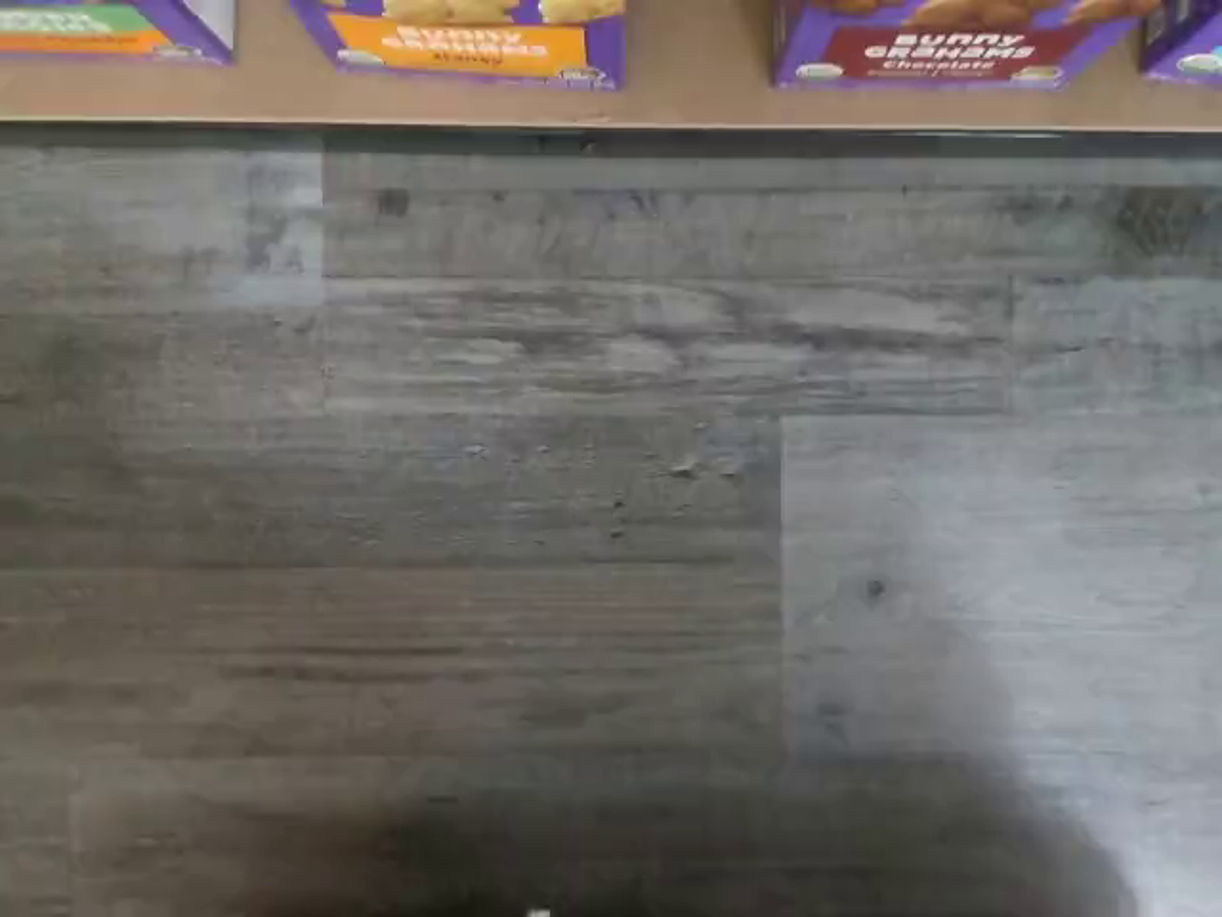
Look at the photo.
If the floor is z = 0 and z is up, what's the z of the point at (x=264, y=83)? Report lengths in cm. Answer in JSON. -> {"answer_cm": 7.0}
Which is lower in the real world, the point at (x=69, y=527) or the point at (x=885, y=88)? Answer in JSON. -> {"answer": "point at (x=69, y=527)"}
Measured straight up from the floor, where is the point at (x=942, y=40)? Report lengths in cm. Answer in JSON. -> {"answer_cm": 13.8}
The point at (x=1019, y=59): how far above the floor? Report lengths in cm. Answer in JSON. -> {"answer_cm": 11.7}
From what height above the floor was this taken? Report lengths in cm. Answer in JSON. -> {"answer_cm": 62.6}
